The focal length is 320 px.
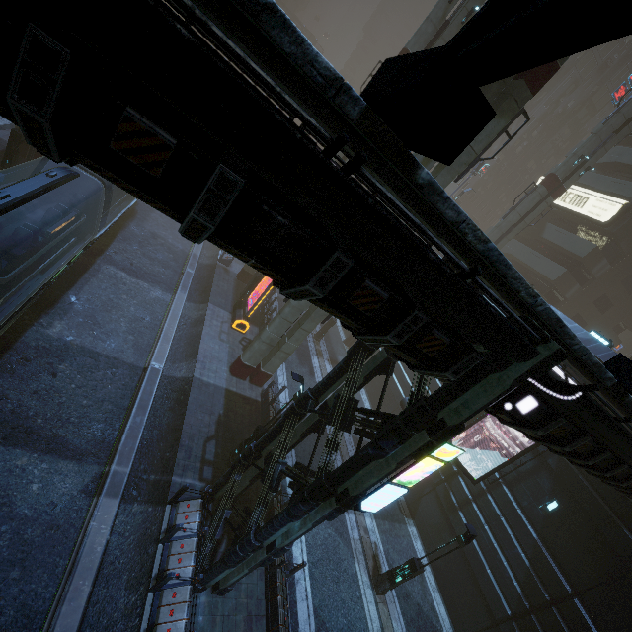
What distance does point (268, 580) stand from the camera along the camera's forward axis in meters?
11.2

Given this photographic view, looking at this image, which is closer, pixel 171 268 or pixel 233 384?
pixel 233 384

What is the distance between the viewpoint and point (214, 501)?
39.8 ft

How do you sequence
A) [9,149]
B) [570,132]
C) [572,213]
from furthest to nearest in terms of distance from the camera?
[570,132] → [572,213] → [9,149]

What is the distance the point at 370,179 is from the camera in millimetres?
2830

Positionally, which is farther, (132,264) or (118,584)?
(132,264)

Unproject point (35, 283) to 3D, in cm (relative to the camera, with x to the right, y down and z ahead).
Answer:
(-1003, -115, 1128)

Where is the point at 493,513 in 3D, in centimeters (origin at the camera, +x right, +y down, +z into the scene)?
(893, 992, 1591)

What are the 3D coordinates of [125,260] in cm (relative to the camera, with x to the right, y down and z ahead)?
(-1236, -363, 2055)

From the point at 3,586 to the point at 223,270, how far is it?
68.2ft

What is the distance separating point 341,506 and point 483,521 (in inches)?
505

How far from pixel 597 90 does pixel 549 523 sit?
62.1 m

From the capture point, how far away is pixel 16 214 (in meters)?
11.5

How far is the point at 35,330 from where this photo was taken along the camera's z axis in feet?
44.1

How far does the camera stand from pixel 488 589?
1473 cm

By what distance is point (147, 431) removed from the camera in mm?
13406

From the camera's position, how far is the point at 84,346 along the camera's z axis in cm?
1438

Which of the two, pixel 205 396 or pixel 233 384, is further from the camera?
pixel 233 384

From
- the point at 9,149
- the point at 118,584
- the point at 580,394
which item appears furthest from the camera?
the point at 9,149

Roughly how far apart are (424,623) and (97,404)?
683 inches

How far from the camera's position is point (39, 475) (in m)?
10.2

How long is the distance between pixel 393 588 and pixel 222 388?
38.6 feet

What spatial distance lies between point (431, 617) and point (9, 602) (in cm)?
1633
